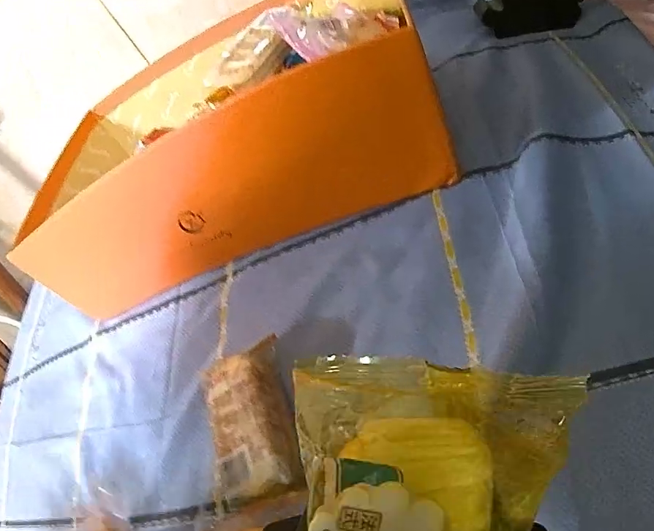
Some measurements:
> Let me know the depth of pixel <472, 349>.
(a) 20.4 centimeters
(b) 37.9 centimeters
a
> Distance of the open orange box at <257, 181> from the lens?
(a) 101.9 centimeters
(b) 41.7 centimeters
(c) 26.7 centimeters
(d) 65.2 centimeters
c
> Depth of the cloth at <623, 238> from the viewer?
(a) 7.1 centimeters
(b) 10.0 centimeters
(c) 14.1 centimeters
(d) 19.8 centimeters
d
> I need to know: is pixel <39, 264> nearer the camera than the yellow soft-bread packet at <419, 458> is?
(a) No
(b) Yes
a
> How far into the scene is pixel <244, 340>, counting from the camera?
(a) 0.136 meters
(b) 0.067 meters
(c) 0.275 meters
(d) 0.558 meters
c
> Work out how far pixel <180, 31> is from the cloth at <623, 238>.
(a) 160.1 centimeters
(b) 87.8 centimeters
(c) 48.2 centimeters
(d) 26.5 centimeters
c
